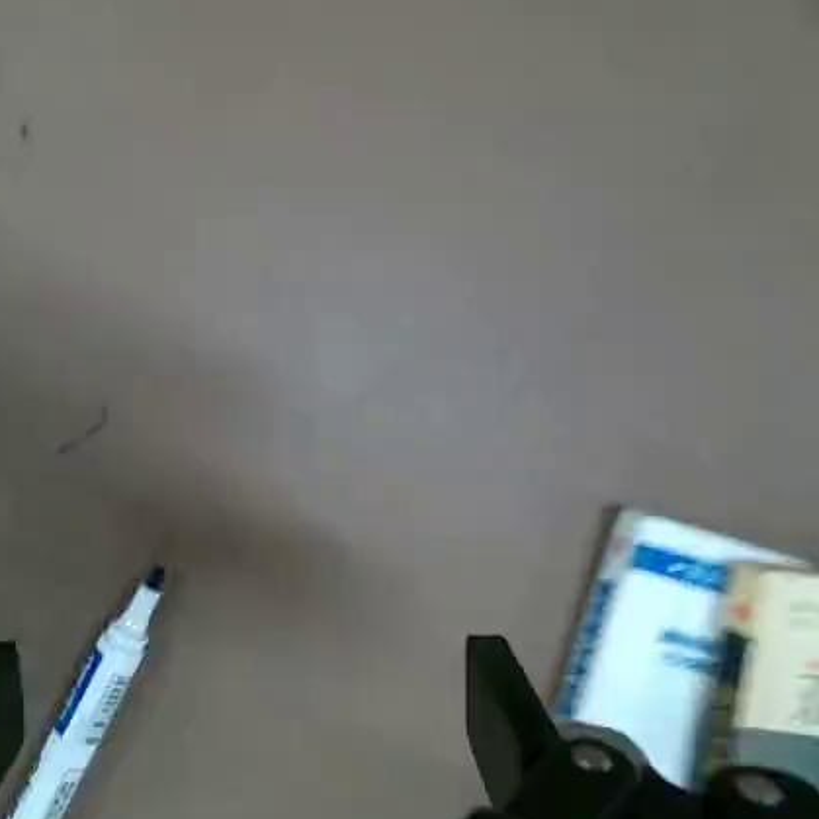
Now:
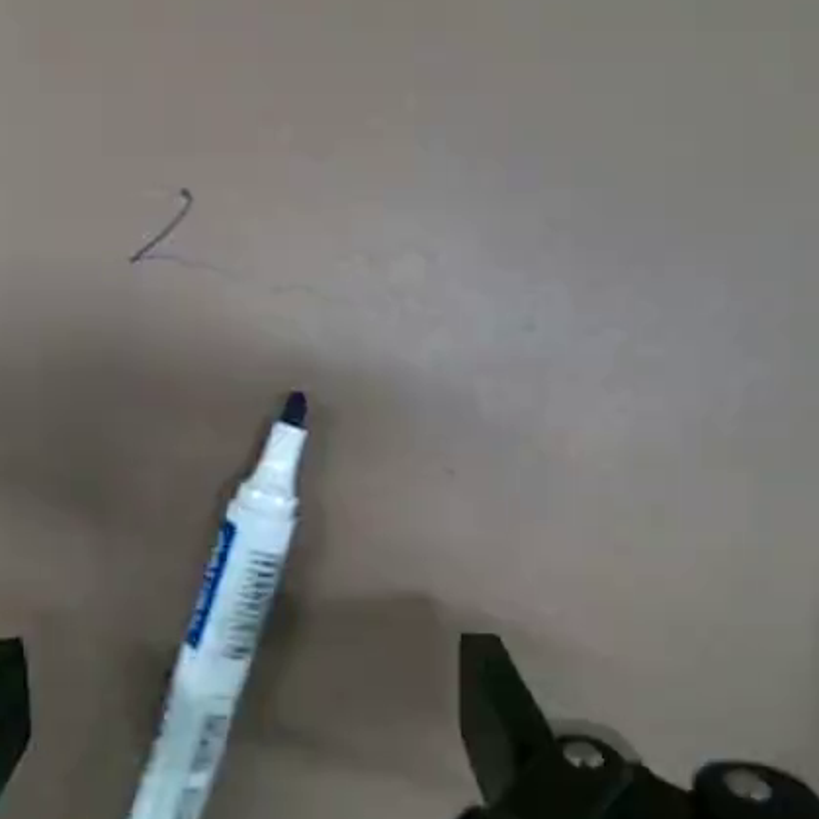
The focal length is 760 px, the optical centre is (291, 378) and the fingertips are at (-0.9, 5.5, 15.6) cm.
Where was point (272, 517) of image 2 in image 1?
[128, 651]
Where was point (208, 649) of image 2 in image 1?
[68, 737]
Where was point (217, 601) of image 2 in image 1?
[81, 705]
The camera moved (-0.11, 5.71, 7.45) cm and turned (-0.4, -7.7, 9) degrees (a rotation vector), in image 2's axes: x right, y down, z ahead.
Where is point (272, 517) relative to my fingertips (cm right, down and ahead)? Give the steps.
Match in image 1: (128, 651)
Lens distortion: small
Corrected for the turn = (128, 651) rotated by (0.4, 7.7, -9) degrees = (275, 655)
Disparity in y = 655 − 517 = 138 px
Pixels from centre = 655 − 378 = 277 px
Depth = (focal length × move down − pixels from centre × move ahead) / disparity = (760 × 5.71 − 277 × 7.45) / 138 = (4339.6 − 2063.65) / 138 = 2275.95 / 138 = 16.5 cm
Right of the camera = (x − centre x) × depth / focal length = (272 − 291) × 16.5 / 760 = -0.4 cm
Down from the camera = (y − centre y) × depth / focal length = (517 − 378) × 16.5 / 760 = 3.0 cm
From the fingertips = (right, down, depth) − fingertips = (-0.4, 3.0, 16.5) − (-0.9, 5.5, 15.6) = (0.5, -2.5, 0.9) cm
Between the fingers? no
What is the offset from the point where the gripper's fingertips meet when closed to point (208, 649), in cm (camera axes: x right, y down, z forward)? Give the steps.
Match in image 1: (68, 737)
Lens distortion: small
Corrected for the turn = (68, 737) rotated by (0.4, 7.7, -9) degrees = (232, 744)
Disparity in y = 744 − 649 = 95 px
Pixels from centre = 744 − 378 = 366 px
Depth = (focal length × move down − pixels from centre × move ahead) / disparity = (760 × 5.71 − 366 × 7.45) / 95 = (4339.6 − 2726.7) / 95 = 1612.9 / 95 = 17.0 cm
Right of the camera = (x − centre x) × depth / focal length = (208 − 291) × 17.0 / 760 = -1.9 cm
Down from the camera = (y − centre y) × depth / focal length = (649 − 378) × 17.0 / 760 = 6.1 cm
From the fingertips = (right, down, depth) − fingertips = (-1.9, 6.1, 17.0) − (-0.9, 5.5, 15.6) = (-1.0, 0.6, 1.4) cm
Between the fingers? maybe
